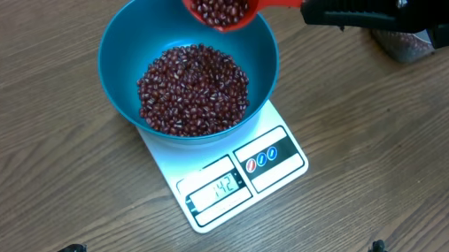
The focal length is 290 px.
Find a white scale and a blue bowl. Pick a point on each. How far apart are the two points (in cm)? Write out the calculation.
White scale: at (222, 173), depth ≈ 32.2 cm
Blue bowl: at (153, 26), depth ≈ 31.3 cm
Gap in the image plane ≈ 17.8 cm
Depth gap = 32.2 - 31.3 = 0.9 cm
Total distance = sqrt(gap in the image plane^2 + depth gap^2) = sqrt(17.8^2 + 0.9^2) = 17.8 cm
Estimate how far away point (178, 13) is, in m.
0.31
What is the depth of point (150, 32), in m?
0.32
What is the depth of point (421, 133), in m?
0.37
